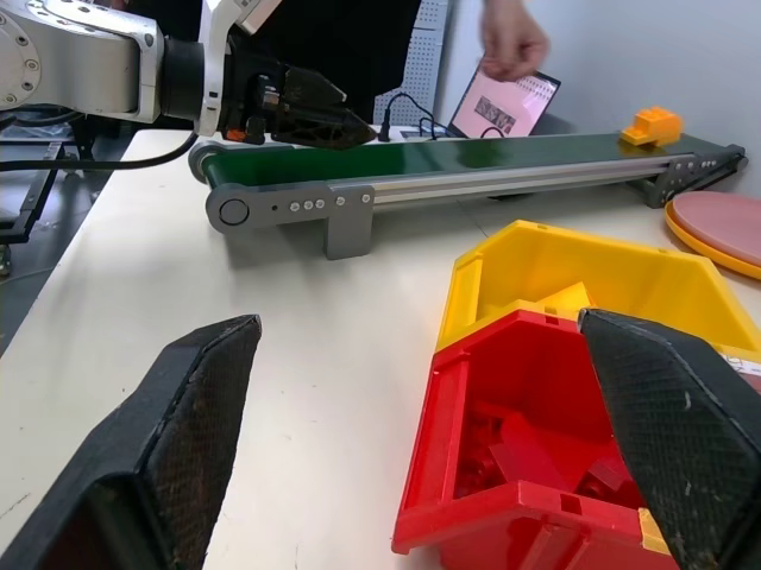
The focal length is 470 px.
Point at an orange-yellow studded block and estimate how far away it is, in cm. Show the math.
Location: (656, 125)
Opposite edges: (631, 126), (681, 126)
Span in the image = 681 - 631 = 50 px
Real span ≈ 6.6 cm
Depth = focal length · real span / span in the image = 470 · 6.6 / 50 = 62.0 cm
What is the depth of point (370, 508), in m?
0.232
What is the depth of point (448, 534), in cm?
17.1
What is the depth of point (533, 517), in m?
0.154
